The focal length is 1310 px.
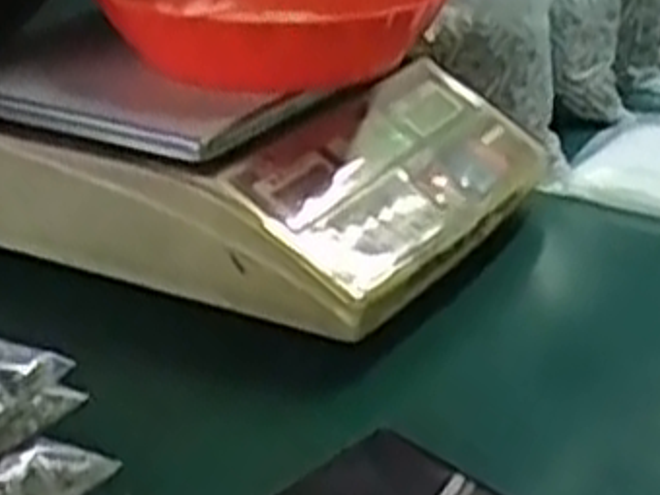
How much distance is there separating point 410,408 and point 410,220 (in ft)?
0.395

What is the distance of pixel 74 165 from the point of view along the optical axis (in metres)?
0.710

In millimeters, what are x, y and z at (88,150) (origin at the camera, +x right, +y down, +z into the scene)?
(-128, -52, 706)

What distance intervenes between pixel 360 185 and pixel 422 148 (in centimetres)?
9.2

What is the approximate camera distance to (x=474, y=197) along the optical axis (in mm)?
765

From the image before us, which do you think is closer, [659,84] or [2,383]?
[2,383]

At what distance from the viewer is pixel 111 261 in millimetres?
711

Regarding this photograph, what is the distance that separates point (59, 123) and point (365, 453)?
26.9 cm

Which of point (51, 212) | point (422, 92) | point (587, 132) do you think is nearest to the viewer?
point (51, 212)

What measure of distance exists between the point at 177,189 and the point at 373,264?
0.355ft

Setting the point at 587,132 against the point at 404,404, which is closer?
the point at 404,404

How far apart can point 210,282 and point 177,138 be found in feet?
0.248

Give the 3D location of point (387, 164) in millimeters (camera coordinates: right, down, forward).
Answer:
(34, -49, 767)

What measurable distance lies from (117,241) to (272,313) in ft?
0.323

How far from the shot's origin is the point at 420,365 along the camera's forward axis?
0.652 meters

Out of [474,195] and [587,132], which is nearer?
[474,195]

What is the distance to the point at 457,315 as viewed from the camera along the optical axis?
0.678m

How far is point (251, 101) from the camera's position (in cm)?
70.4

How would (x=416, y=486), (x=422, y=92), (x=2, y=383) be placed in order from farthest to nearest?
(x=422, y=92) → (x=416, y=486) → (x=2, y=383)

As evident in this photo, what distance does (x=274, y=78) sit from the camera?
72.5 cm

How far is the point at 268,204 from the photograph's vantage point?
683 mm

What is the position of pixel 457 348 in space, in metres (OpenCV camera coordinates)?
(0.064, 0.051, 0.660)

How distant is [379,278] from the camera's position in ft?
2.195
